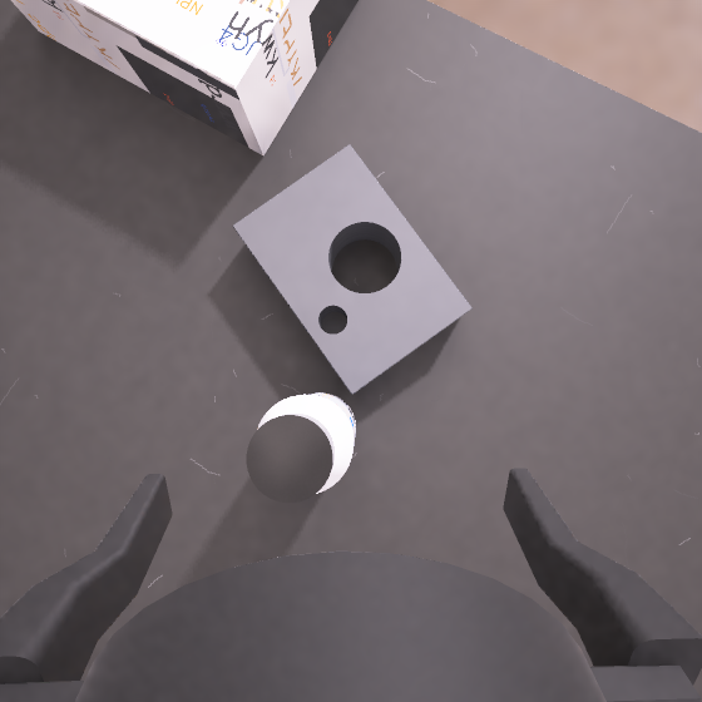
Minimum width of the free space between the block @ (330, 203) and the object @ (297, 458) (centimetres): 0.7
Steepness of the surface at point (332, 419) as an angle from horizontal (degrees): 72
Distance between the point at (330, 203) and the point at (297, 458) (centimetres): 16.3
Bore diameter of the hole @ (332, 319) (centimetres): 1.6
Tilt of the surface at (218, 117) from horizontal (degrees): 90
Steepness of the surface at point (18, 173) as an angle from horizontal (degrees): 0
